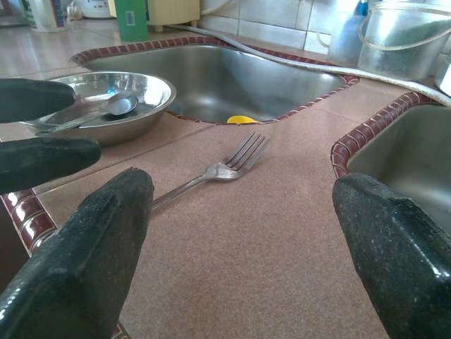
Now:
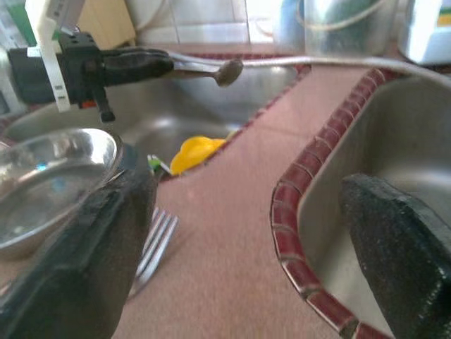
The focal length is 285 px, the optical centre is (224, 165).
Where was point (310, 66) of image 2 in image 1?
[358, 78]
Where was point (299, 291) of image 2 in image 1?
hidden
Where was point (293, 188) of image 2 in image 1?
[346, 149]
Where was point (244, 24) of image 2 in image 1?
[303, 32]
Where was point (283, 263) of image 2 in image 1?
hidden
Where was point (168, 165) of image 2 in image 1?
hidden
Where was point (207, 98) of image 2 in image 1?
[253, 88]
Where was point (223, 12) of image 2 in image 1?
[288, 18]
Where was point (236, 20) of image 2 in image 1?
[297, 27]
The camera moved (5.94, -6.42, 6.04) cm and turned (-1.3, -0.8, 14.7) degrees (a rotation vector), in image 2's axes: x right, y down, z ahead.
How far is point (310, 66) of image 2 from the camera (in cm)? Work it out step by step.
Same point in image 1: (358, 78)
Lens distortion: small
Corrected for the turn = (358, 78) rotated by (1.3, 0.8, -14.7) degrees = (336, 38)
Parallax in y = 38 - 66 = -28 px
Pixels from centre = 38 - 165 = -127 px
Depth = (focal length * move down - pixels from centre * move ahead) / parallax = (285 * (-6.42) - (-127) * 6.04) / (-28) = (-1829.7 - (-767.08)) / (-28) = -1062.62 / (-28) = 38.0 cm
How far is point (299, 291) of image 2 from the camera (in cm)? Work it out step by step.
Same point in image 1: hidden, so can't triangulate
Estimated depth ≈ 13.3 cm
